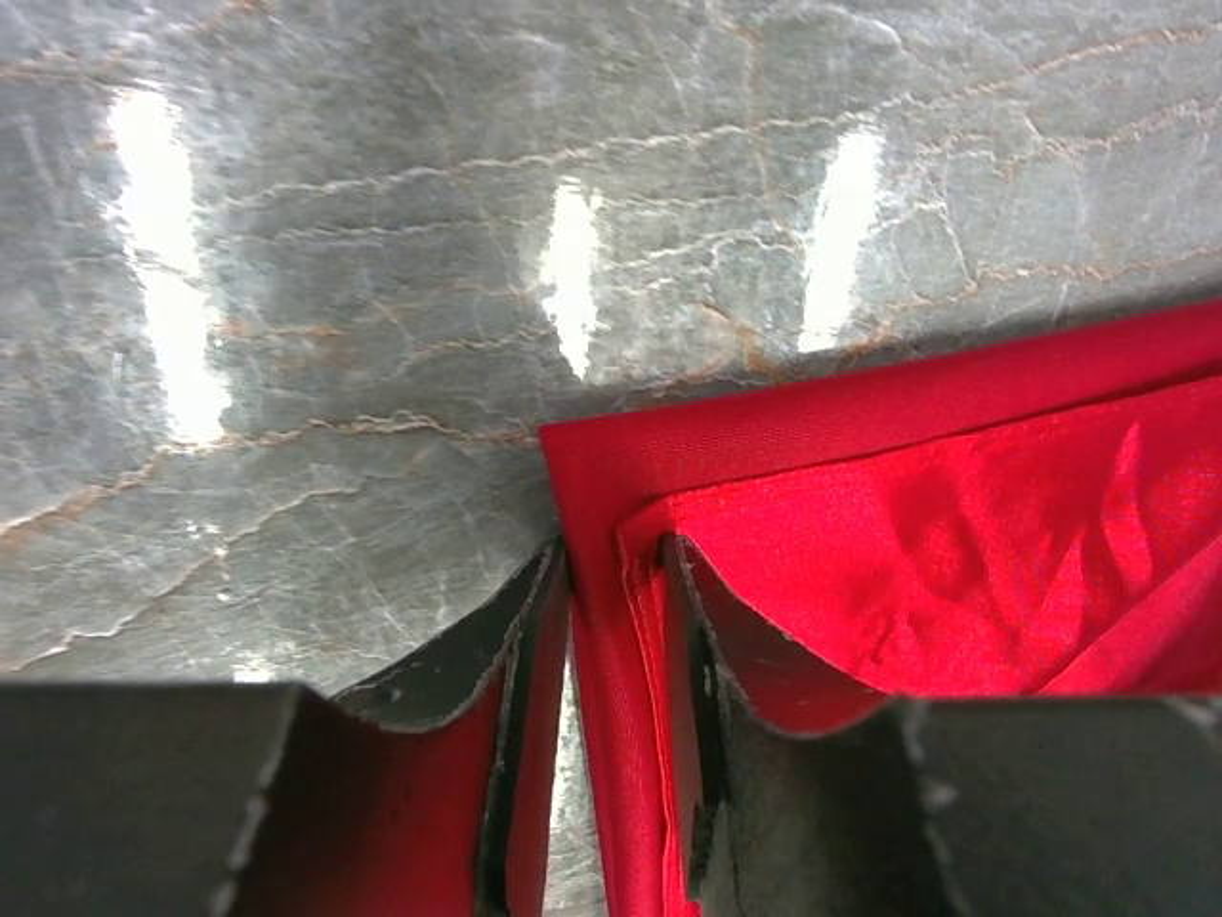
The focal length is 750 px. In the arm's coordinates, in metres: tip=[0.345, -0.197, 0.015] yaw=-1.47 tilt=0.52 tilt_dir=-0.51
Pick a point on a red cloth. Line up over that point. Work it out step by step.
Red cloth: pixel (990, 520)
Spot straight below the gripper: (609, 547)
Gap right in the image ≈ 0.097 m
Gap up in the image ≈ -0.012 m, ignoring height (the point only appears above the landing spot because of the viewpoint)
Image right, in the arm's axes = (cos(yaw), sin(yaw)) = (cos(-1.47), sin(-1.47)) = (0.101, -0.995)
Image up, in the arm's axes = (-sin(yaw), cos(yaw)) = (0.995, 0.101)
Move = gap right × image right + gap up × image up = 0.097 × (0.101, -0.995) + (-0.012) × (0.995, 0.101) = (-0.002, -0.098) m
New position = tip + move = (0.345, -0.197) + (-0.002, -0.098) = (0.343, -0.295) m
Distance to move = √((-0.002)² + (-0.098)²) = 0.098 m
Lined up to begin with (within 0.02 m)? 0.098 ≥ 0.02, so no
